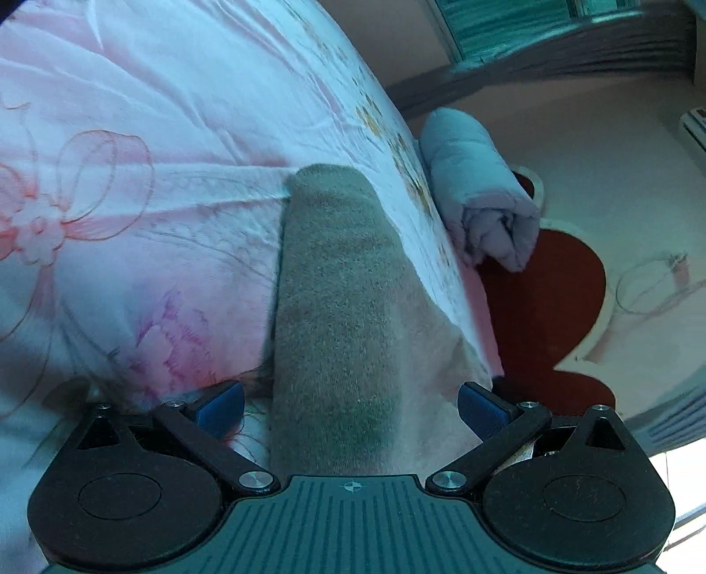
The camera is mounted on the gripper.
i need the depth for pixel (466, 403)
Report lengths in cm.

12.8

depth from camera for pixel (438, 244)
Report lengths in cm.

73.2

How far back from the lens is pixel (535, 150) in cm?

147.4

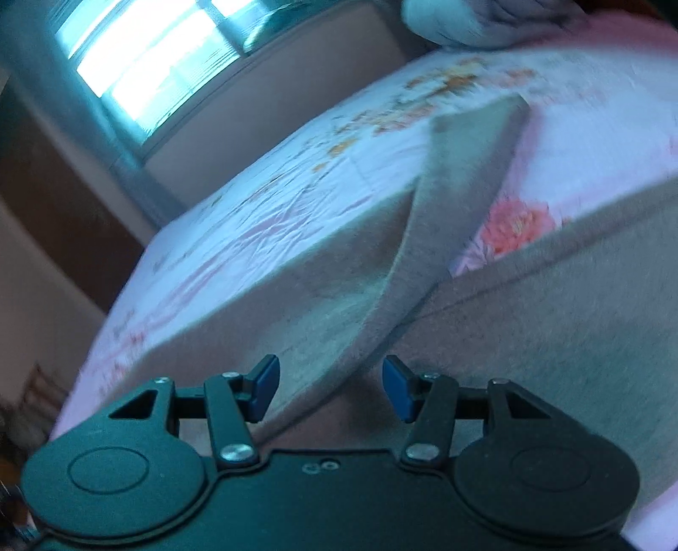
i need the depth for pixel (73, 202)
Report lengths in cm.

151.1

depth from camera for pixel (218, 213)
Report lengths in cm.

81.3

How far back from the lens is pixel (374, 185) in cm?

36.3

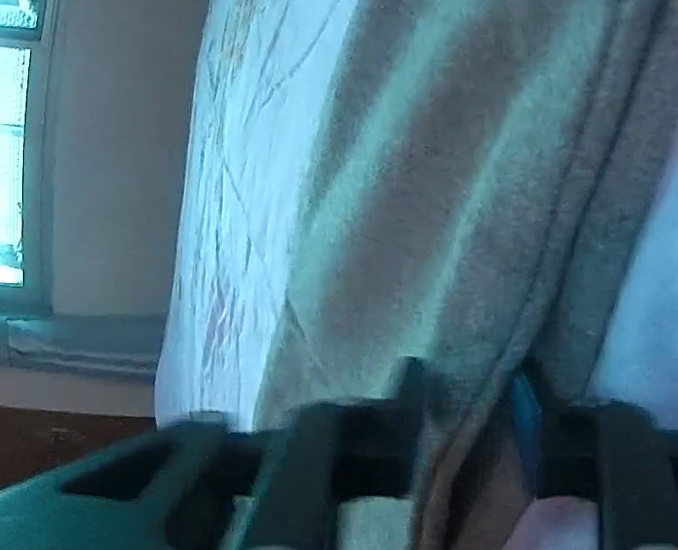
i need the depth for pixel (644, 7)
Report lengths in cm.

9.9

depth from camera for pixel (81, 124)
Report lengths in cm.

173.8

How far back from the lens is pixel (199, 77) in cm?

115.1

